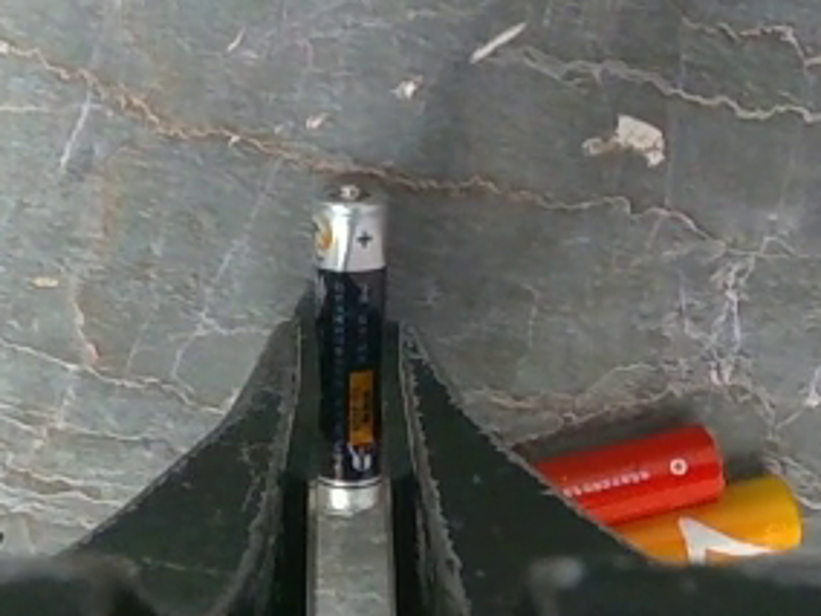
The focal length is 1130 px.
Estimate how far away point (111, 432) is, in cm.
15.4
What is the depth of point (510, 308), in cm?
15.5
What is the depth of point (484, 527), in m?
0.084
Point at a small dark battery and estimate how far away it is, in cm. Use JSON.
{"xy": [348, 215], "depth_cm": 14.4}
